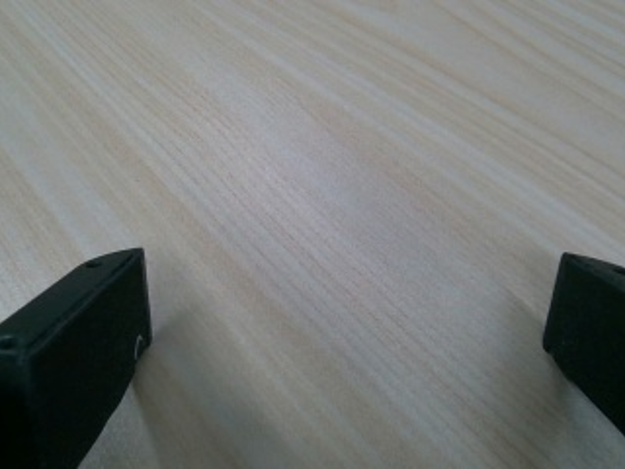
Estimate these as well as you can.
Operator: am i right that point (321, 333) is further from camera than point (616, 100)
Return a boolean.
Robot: false
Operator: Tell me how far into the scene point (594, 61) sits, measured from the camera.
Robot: 0.142 m
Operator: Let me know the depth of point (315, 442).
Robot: 0.088 m
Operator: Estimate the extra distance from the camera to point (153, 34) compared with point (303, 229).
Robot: 0.035 m
